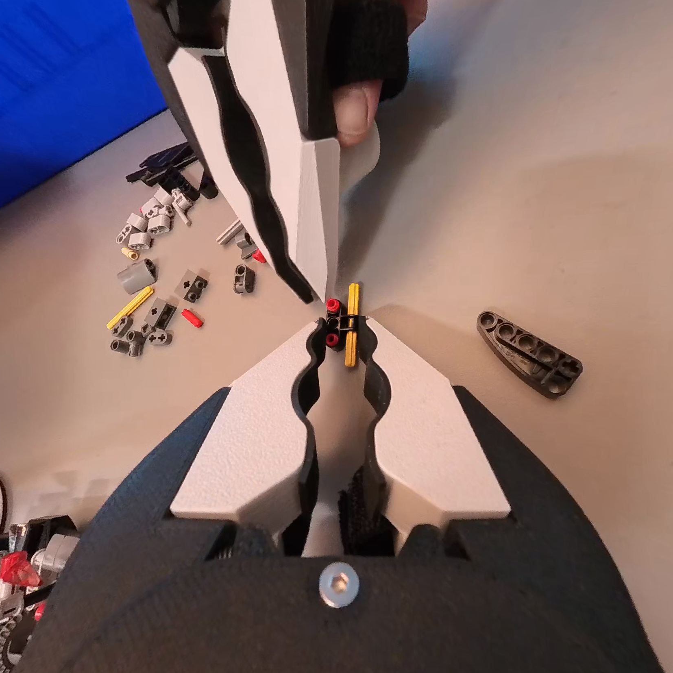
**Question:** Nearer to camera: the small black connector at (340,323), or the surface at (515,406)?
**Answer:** That would be the surface at (515,406).

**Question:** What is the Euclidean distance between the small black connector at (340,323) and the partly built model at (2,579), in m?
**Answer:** Approximately 0.166 meters.

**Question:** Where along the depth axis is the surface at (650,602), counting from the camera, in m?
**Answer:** About 0.093 meters.

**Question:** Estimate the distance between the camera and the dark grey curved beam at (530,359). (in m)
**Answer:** It's roughly 0.119 meters from the lens.

